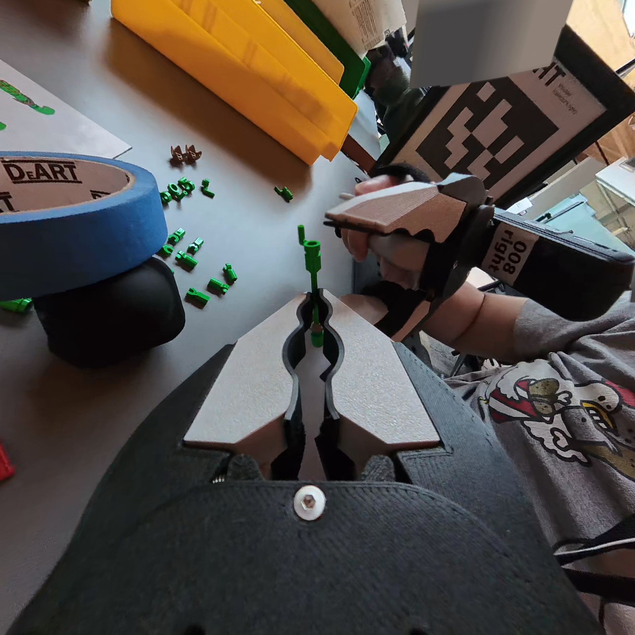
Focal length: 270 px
measured depth of the yellow bin at <240, 72> - 320 millimetres.
the grey table at <240, 172> camera range - 292 millimetres.
relative depth point <554, 261> wrt the thin green lego stem at <312, 261> - 43 millimetres.
proximity winner the blue tape roll at <79, 220> vs point <598, 342> - The blue tape roll at <79, 220>.
point <199, 67> distance from viewpoint - 318 millimetres.
